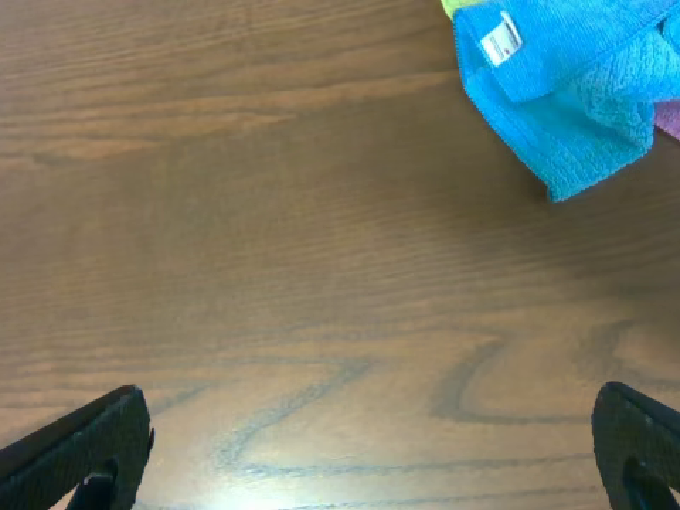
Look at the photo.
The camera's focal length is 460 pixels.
- Please tell me the depth of the spot at pixel 281,431 as seen from the camera.
- Approximately 28.8 cm
- Find the depth of the spot at pixel 194,363.
- Approximately 30.7 cm
- Estimate the camera's range to the spot at pixel 74,346.
- Approximately 32.3 cm
- How far away does the spot at pixel 157,21 sit from the point where this was shot?
- Approximately 37.7 cm
- How far does the camera sit from the spot at pixel 522,465?
- Approximately 26.1 cm
- At what distance from the camera does the spot at pixel 363,315 appear?
- Approximately 29.6 cm
